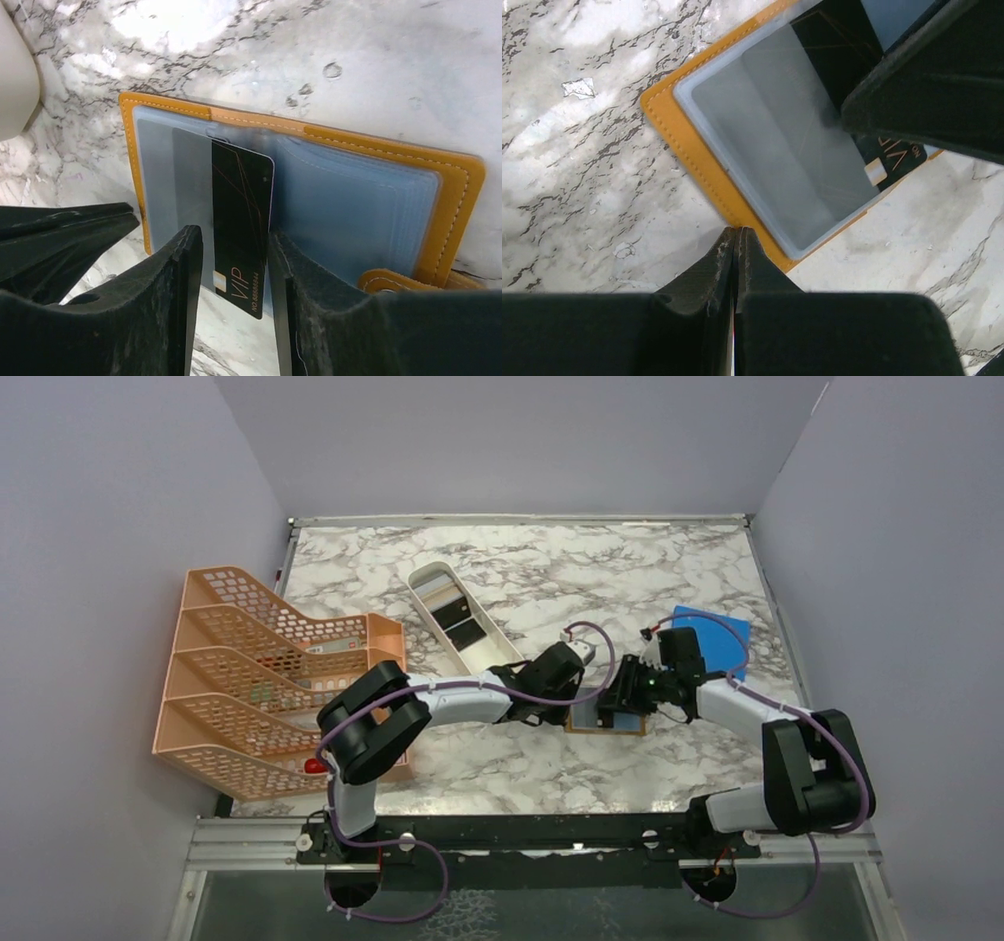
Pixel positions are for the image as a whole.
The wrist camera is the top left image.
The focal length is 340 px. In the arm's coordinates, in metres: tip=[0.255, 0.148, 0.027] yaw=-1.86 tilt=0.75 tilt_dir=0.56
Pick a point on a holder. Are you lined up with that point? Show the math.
Holder: pixel (453, 204)
Spot straight below the gripper: (240, 228)
Gap right in the image ~ 0.078 m
Gap up in the image ~ 0.029 m
Image right, in the arm's axes = (cos(yaw), sin(yaw)) = (cos(-1.86), sin(-1.86)) = (-0.285, -0.958)
Image up, in the arm's axes = (-sin(yaw), cos(yaw)) = (0.958, -0.285)
Move = gap right * image right + gap up * image up = 0.078 * (-0.285, -0.958) + 0.029 * (0.958, -0.285) = (0.006, -0.083) m
Goal = tip + move = (0.255, 0.148) + (0.006, -0.083) = (0.261, 0.065) m
Distance to move = sqrt(0.006**2 + (-0.083)**2) = 0.083 m
Lined up (within 0.02 m)? 0.083 >= 0.02, so no
